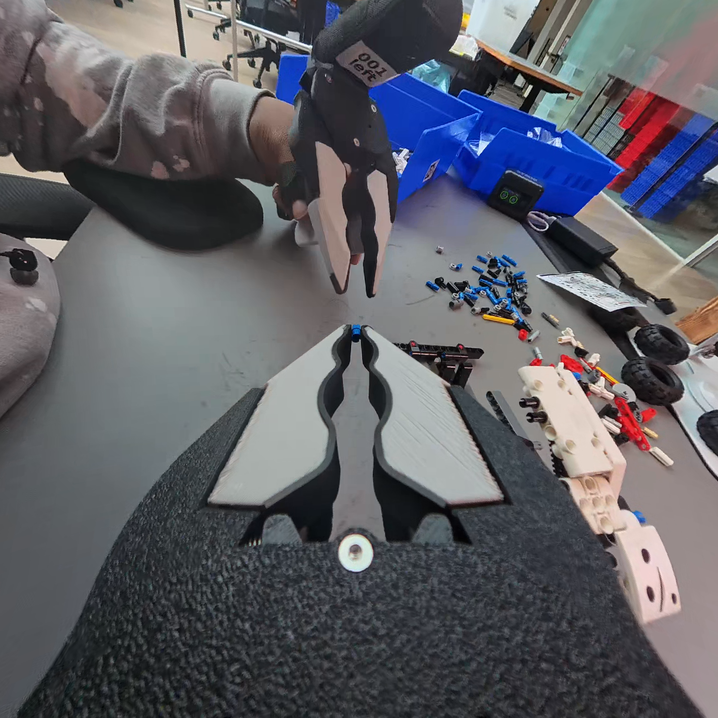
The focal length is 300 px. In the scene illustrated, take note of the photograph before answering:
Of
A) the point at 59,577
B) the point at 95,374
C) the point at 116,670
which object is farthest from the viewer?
the point at 95,374

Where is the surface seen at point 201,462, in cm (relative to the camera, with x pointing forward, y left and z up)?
(7.2, 3.7, -2.4)

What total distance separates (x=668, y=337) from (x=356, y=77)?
1.517ft

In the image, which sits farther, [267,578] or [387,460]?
[387,460]

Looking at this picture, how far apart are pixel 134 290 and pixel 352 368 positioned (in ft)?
0.59

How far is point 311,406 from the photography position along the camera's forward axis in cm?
8.8

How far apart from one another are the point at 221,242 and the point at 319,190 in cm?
13.4

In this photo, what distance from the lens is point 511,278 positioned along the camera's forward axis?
0.40 meters

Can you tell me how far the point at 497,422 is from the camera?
0.08m

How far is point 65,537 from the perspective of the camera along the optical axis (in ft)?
0.46

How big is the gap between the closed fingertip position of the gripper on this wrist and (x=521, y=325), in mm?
264

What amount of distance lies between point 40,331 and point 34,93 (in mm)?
220

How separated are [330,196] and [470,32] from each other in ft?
15.65

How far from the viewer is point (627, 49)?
376.7 cm

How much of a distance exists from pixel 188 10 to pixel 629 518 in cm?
530.7

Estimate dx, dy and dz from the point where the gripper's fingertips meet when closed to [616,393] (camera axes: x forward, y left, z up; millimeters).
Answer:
(158, -266, -50)

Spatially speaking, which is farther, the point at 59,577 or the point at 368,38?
the point at 368,38

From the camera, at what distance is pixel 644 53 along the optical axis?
3.60 meters

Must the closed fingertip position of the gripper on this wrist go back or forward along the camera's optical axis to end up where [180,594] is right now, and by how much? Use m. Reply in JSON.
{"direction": "back", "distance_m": 0.106}

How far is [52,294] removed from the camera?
19.9 centimetres

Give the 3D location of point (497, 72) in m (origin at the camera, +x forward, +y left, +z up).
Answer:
(2.669, -1.224, 2.536)

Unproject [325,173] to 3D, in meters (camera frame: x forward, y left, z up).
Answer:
(0.211, 0.023, 0.130)

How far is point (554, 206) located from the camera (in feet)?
2.02

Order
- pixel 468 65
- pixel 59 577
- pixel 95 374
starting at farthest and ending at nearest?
pixel 468 65 → pixel 95 374 → pixel 59 577

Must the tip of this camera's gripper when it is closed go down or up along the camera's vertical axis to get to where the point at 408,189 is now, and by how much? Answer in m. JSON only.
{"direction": "up", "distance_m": 0.234}

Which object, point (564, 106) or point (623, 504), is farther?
point (564, 106)

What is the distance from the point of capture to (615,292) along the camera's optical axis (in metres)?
0.41
